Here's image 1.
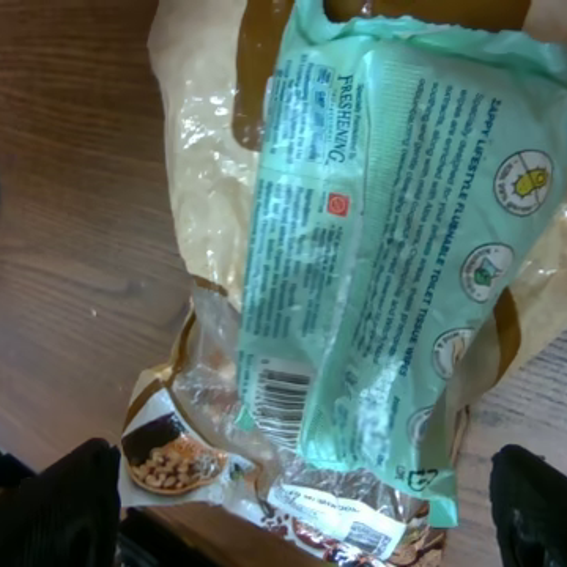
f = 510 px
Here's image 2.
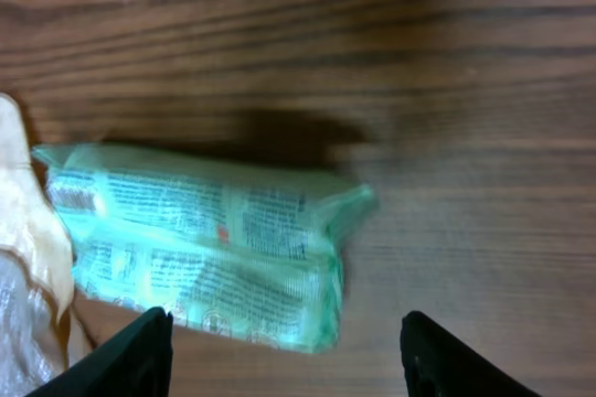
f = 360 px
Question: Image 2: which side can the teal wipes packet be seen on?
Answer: left

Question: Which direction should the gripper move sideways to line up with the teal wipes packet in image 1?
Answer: right

